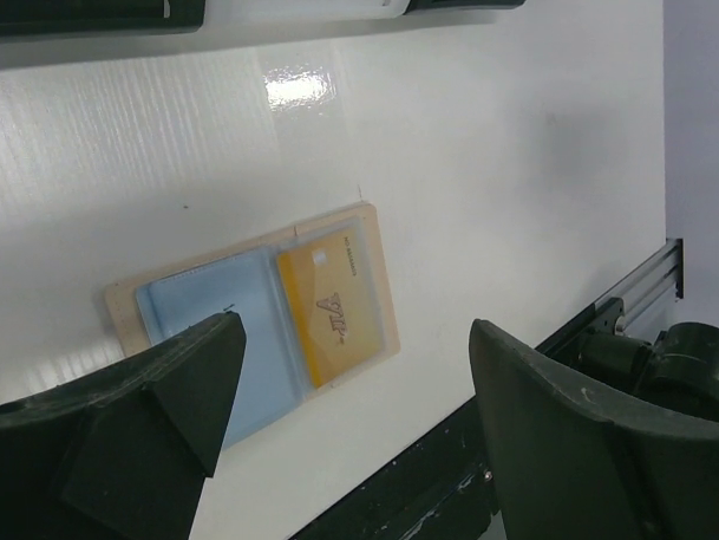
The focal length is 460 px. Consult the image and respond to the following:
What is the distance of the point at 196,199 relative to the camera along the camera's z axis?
0.228m

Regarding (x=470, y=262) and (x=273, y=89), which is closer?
(x=273, y=89)

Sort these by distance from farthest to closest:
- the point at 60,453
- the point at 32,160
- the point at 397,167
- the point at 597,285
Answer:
the point at 597,285, the point at 397,167, the point at 32,160, the point at 60,453

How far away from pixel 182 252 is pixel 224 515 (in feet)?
0.482

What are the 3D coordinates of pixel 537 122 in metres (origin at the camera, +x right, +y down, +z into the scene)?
(0.157, -0.130, 0.402)

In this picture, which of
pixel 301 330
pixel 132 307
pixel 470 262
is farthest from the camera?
pixel 470 262

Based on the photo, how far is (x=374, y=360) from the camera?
1.009ft

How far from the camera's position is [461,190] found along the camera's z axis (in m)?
0.348

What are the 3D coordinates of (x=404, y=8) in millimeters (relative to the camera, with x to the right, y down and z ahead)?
(25, -146, 258)

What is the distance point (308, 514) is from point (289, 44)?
0.279m

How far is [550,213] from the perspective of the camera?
0.431m

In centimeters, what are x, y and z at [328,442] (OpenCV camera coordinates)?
(-2.0, 11.0, 29.5)

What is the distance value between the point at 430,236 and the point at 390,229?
0.039 meters

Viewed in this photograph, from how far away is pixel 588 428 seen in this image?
0.215 ft

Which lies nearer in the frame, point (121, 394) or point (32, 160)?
point (121, 394)

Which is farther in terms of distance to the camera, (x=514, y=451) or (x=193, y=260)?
(x=193, y=260)

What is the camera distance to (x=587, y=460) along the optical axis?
0.066 m

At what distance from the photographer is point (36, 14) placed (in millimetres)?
159

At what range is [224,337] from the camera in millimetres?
130

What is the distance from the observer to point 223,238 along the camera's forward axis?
239 mm

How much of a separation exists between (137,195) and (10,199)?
0.153 feet

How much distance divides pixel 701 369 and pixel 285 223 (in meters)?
0.367

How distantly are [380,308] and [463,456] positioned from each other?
0.168m
